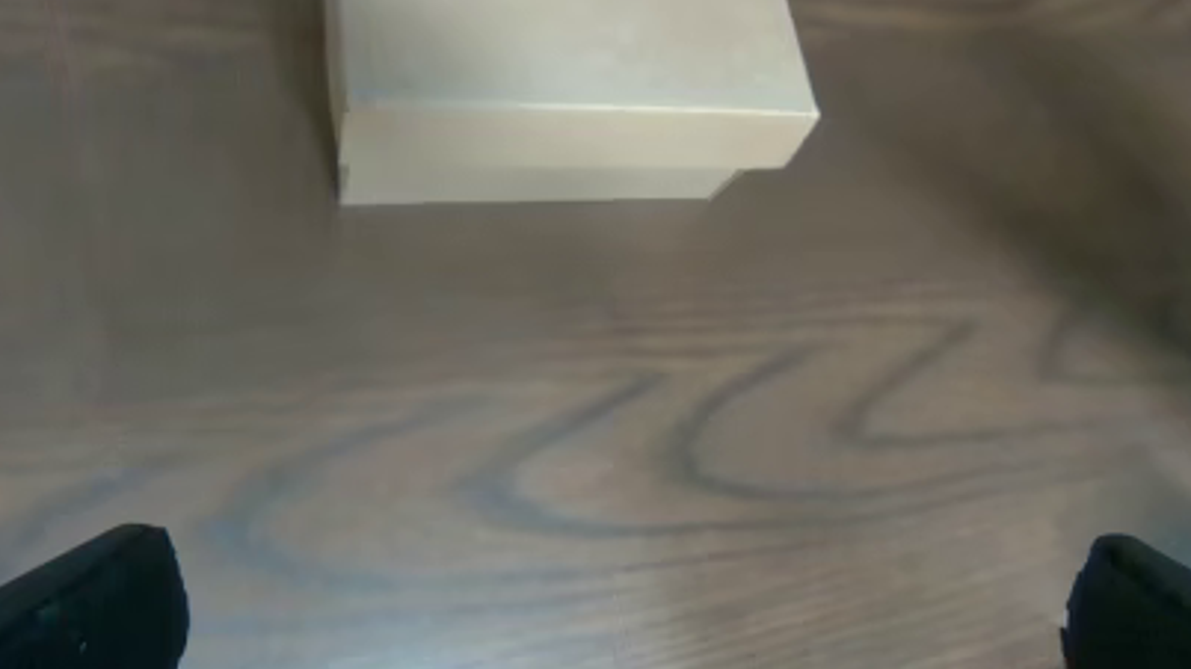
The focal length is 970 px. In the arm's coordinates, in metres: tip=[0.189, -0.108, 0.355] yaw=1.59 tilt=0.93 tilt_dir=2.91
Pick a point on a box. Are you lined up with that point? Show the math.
Box: at (555, 16)
Where the gripper would land, going straight down: (345, 657)
Offset right in the image ≈ 0.051 m
Offset up in the image ≈ 0.260 m
Image right, in the arm's axes = (cos(yaw), sin(yaw)) = (cos(1.59), sin(1.59)) = (-0.019, 1.000)
Image up, in the arm's axes = (-sin(yaw), cos(yaw)) = (-1.000, -0.019)
Move = offset right * image right + offset up * image up = 0.051 * (-0.019, 1.000) + 0.260 * (-1.000, -0.019) = (-0.261, 0.046) m
Goal = tip + move = (0.189, -0.108) + (-0.261, 0.046) = (-0.072, -0.062) m
Length of the move = sqrt((-0.261)^2 + 0.046^2) = 0.265 m
Lined up (within 0.02 m)? 0.265 >= 0.02, so no
